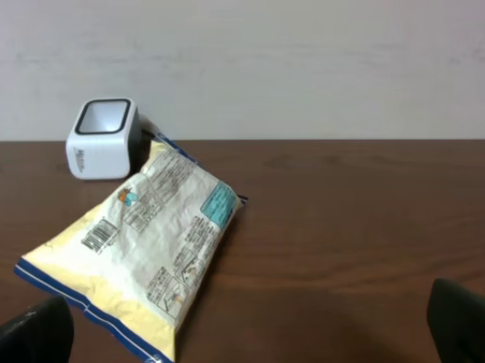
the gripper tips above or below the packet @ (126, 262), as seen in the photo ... Below.
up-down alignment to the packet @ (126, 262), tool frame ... 84 millimetres down.
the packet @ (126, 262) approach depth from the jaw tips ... 141 millimetres.
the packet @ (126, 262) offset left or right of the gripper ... 86 millimetres to the left.
